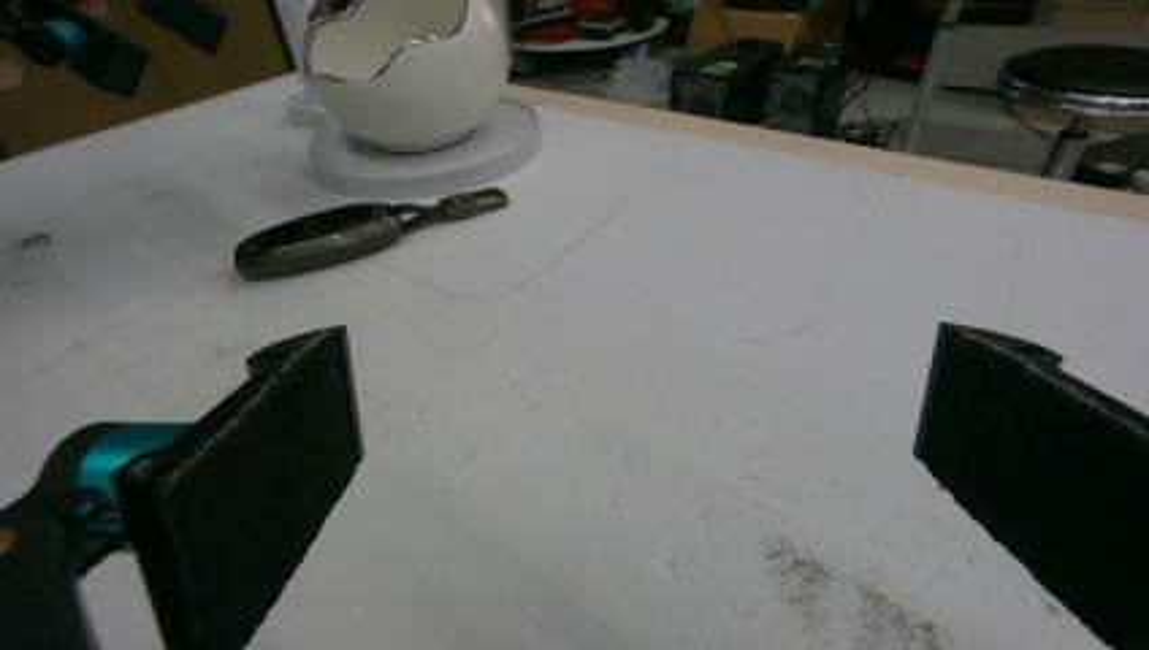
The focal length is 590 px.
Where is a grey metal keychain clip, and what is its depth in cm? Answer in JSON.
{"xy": [329, 236], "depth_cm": 31.2}
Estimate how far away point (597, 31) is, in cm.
236.9
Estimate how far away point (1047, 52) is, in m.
1.158
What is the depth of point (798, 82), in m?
1.527
